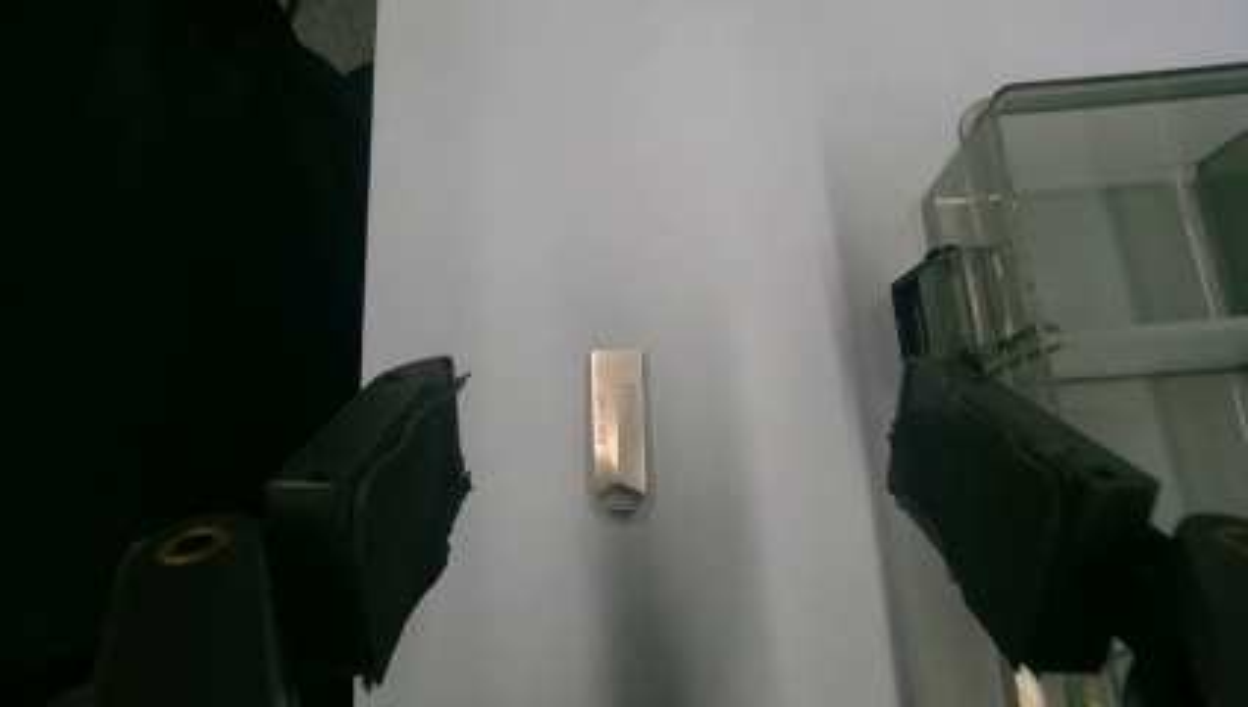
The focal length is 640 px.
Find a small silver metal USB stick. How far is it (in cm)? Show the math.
Position in the image: (619, 431)
Opposite edges: (616, 352), (621, 511)
Size in pixels = sqrt((621 - 616)^2 + (511 - 352)^2) = 159 px
Physical size ≈ 3.7 cm
Depth = focal length * physical size / size in pixels = 640 * 3.7 / 159 = 14.9 cm
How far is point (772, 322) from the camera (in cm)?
15.6
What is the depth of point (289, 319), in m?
0.172
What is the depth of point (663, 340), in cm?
15.7
